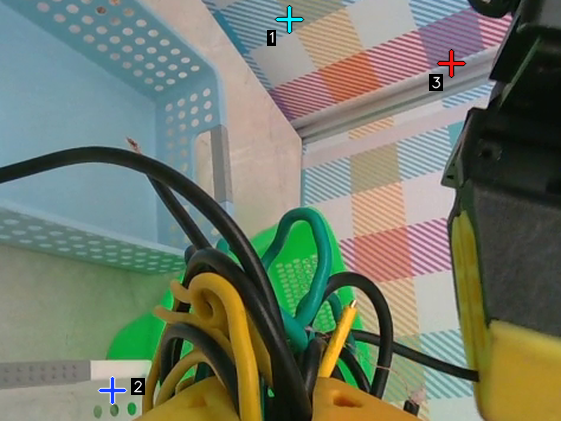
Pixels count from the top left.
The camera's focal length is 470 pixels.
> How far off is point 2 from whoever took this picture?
31.1 cm
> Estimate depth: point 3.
80.9 cm
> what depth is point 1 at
75.2 cm
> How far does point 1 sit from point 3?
28.7 cm
